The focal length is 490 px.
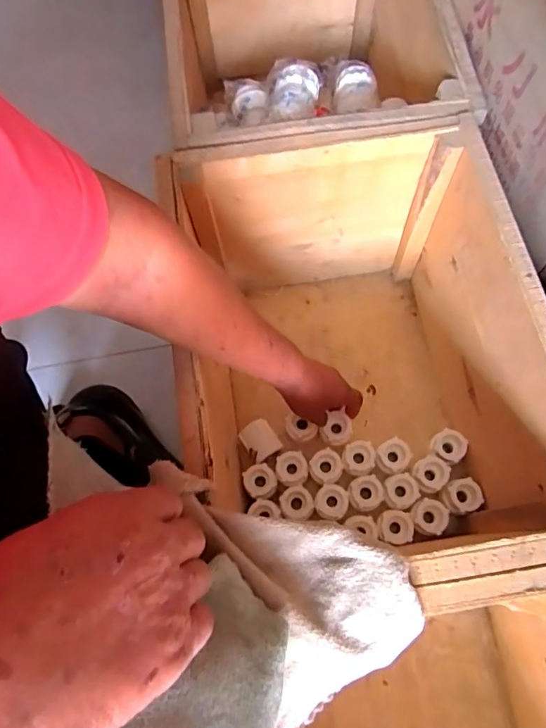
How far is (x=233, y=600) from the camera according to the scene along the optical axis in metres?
0.28

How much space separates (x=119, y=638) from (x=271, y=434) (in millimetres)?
449

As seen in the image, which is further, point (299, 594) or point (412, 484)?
point (412, 484)

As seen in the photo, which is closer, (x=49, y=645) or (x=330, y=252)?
(x=49, y=645)

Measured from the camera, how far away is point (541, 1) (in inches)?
16.29

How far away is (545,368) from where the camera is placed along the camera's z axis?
0.39 meters

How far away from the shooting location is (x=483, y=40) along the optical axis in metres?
0.52

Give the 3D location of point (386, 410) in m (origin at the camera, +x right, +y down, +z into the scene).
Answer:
(0.153, 0.063, 0.648)

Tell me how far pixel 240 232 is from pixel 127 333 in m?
0.23

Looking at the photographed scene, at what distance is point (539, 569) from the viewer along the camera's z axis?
33.4cm

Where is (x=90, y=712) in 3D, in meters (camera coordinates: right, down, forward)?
(-0.054, 0.103, 0.145)

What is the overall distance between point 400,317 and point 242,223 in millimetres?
262

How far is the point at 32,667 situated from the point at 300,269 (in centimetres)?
59.2

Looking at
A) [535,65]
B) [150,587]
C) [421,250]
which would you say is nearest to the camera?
[150,587]

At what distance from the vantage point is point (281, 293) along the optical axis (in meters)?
0.71

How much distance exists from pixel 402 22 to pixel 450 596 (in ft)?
2.41

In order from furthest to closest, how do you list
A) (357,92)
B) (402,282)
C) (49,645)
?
1. (402,282)
2. (357,92)
3. (49,645)

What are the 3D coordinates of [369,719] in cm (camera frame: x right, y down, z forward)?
(10.5, 38.7, 52.3)

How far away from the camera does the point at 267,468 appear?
58.6 centimetres

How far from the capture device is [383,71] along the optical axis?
766 mm

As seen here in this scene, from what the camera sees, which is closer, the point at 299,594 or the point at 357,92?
the point at 299,594

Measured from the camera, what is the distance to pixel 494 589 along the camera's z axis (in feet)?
1.08

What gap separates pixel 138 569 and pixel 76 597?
26 mm
